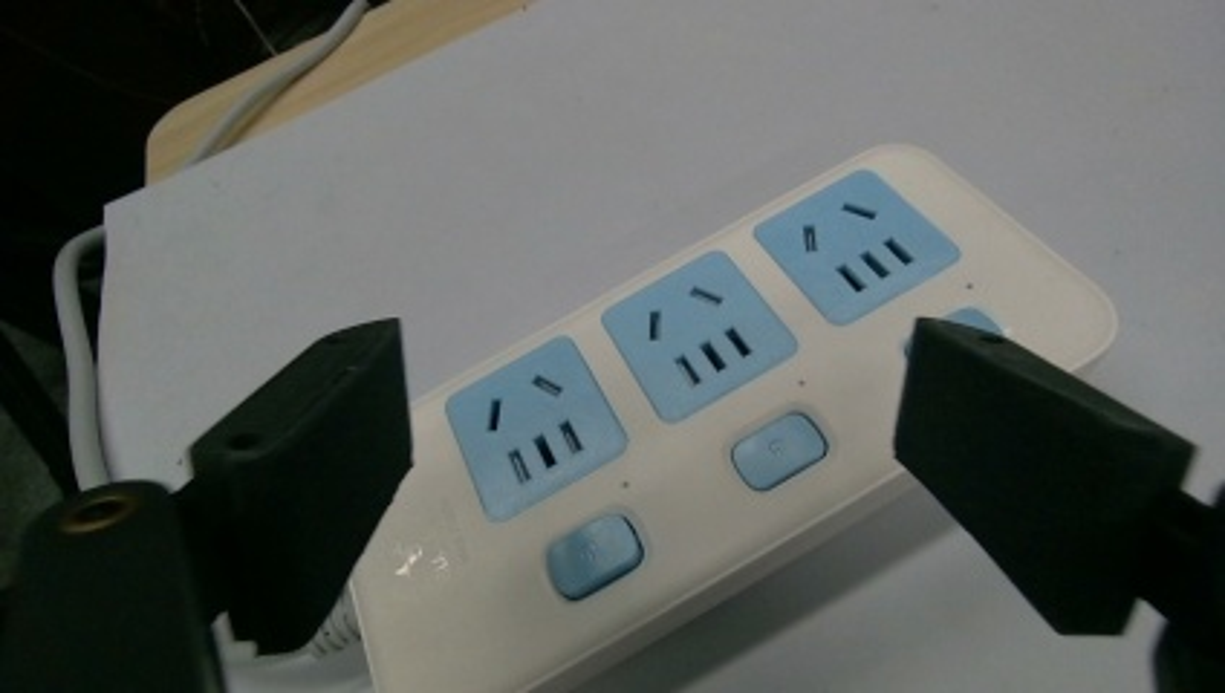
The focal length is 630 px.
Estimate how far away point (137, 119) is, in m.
1.04
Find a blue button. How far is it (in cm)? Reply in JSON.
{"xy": [596, 552], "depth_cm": 12.0}
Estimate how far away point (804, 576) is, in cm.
13.8
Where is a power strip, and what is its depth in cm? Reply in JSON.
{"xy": [657, 451], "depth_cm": 12.9}
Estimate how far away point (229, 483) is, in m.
0.07
